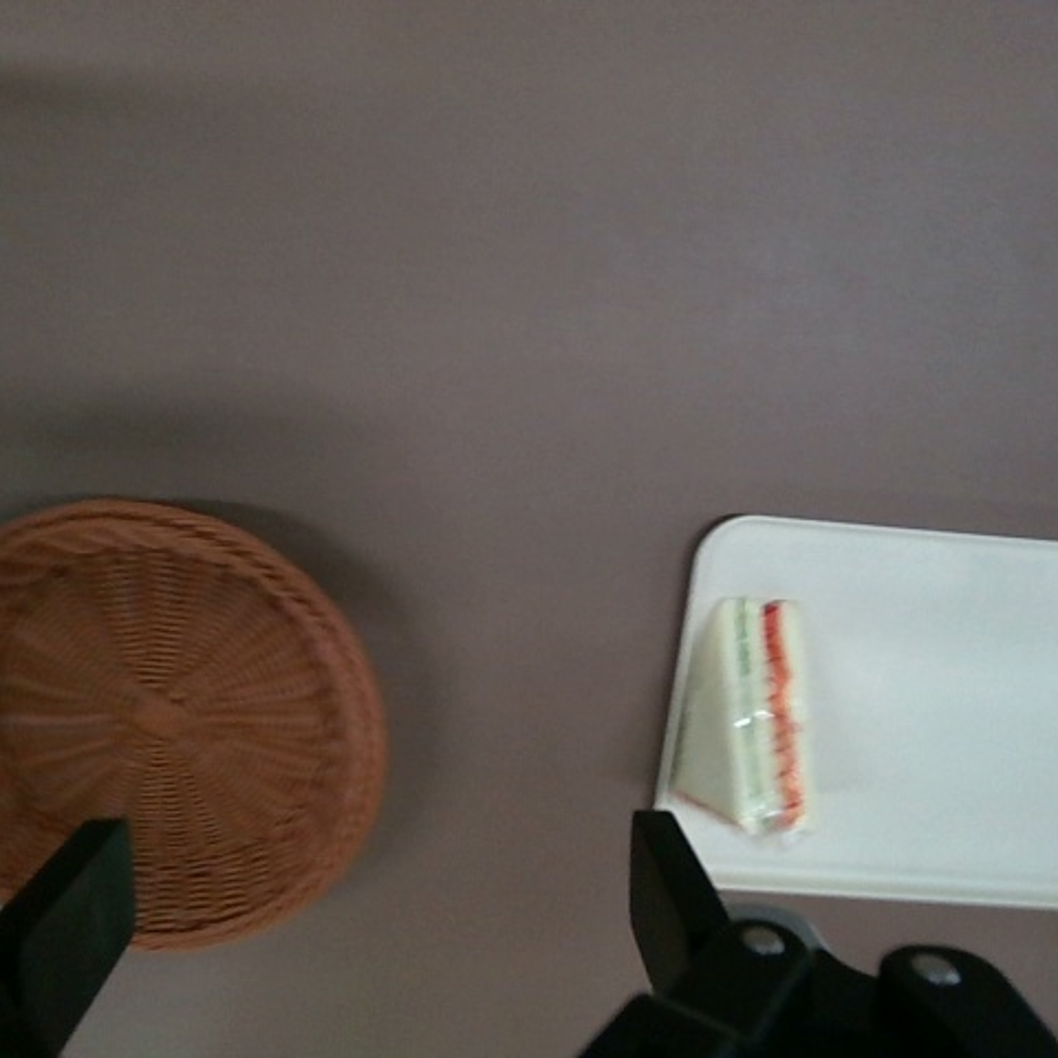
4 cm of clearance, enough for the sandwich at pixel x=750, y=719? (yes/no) No.
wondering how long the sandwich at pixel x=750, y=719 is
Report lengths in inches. Estimated 5.6 in.
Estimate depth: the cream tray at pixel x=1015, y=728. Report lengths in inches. The depth is 22.6 in.
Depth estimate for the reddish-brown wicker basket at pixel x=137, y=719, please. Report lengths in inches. Approximately 21.6 in.
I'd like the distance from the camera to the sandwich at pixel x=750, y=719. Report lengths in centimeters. Close to 53.2 cm.
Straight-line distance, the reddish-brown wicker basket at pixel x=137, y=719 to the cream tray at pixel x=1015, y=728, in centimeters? Straight line: 58.3 cm.
